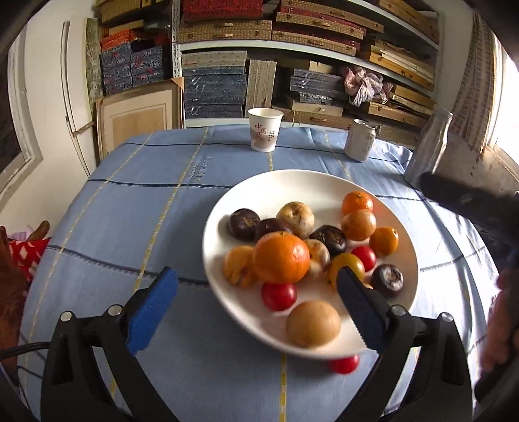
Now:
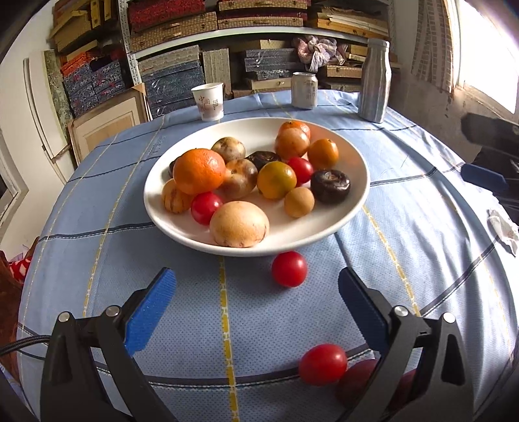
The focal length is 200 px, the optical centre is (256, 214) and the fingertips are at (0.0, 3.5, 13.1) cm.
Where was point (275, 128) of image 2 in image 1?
[337, 191]
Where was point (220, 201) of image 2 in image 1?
[293, 288]
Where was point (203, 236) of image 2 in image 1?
[272, 325]
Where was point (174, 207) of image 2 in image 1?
[240, 284]
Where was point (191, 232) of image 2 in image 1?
[256, 315]
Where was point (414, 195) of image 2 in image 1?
[441, 286]
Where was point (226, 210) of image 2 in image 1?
[311, 315]
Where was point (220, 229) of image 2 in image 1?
[303, 335]
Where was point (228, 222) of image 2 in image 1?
[313, 331]
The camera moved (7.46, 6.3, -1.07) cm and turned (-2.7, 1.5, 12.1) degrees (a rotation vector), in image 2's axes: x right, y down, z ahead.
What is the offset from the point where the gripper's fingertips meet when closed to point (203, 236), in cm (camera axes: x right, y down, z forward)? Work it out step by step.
In image 1: (272, 325)
Lens distortion: significant, but it mostly cancels in the depth
Without the rotation = (272, 325) rotated by (2.7, -1.5, -12.1) degrees = (288, 308)
Disparity in x = 288 − 203 = 85 px
Pixels from centre = 288 − 256 = 32 px
Depth = (focal length × move right − pixels from centre × move ahead) ÷ disparity = (200 × 7.46 − 32 × (-1.07)) ÷ 85 = (1492 − (-34.24)) ÷ 85 = 1526.24 ÷ 85 = 18.0 cm
Right of the camera ≈ -4.9 cm
Down from the camera ≈ 2.1 cm
Offset = (right, down, depth) − fingertips = (-4.9, 2.1, 18.0) − (0.0, 3.5, 13.1) = (-4.9, -1.4, 4.9) cm
Between the fingers? no
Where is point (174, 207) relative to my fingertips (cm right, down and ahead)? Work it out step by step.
In image 1: (240, 284)
Lens distortion: too large to triangulate
Estimated depth ≈ 18.5 cm
Right of the camera ≈ -8.1 cm
Down from the camera ≈ -0.6 cm
Offset = (right, down, depth) − fingertips = (-8.1, -0.6, 18.5) − (0.0, 3.5, 13.1) = (-8.1, -4.1, 5.4) cm
Between the fingers? no
